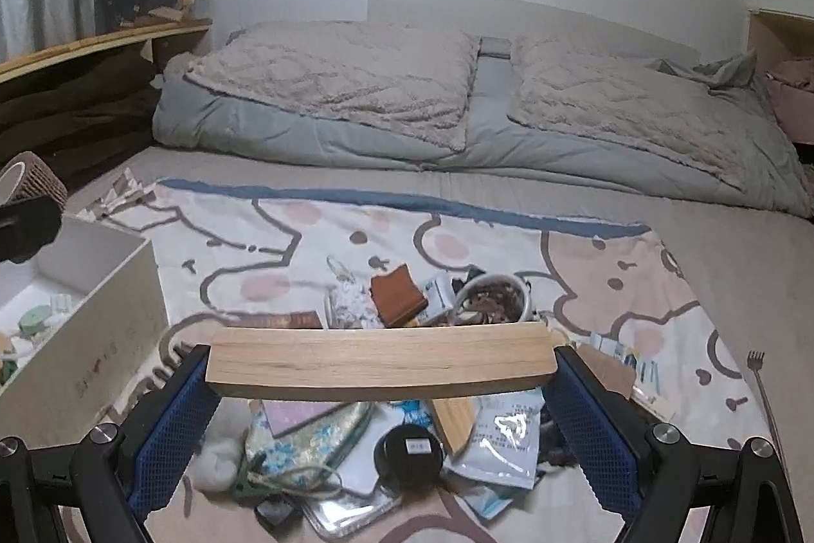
Give your best guess for how wide the wooden block at column 422, row 363 is. (Unit: centimeters)
1.9

Report the point-to-point distance between the white cardboard box at column 61, row 389 and the wooden block at column 422, row 363. (Unit: centimeters)
30.3

When you look at this picture and think about how far things are from the camera, which would you say is nearer, the white cardboard box at column 61, row 389 or the wooden block at column 422, row 363?
wooden block

